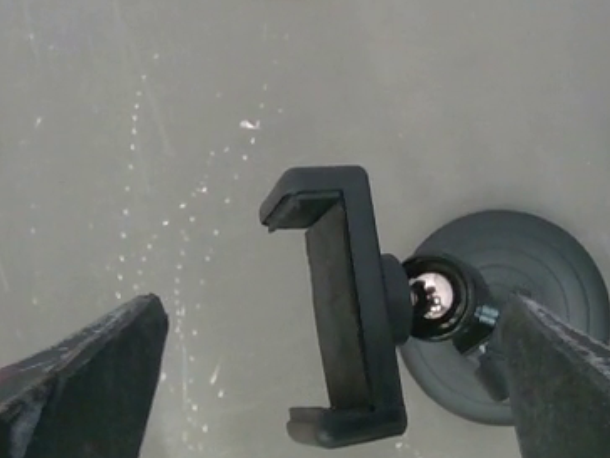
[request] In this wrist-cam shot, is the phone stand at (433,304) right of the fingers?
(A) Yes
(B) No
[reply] (A)
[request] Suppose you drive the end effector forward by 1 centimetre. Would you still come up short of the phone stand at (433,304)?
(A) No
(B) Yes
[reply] (B)
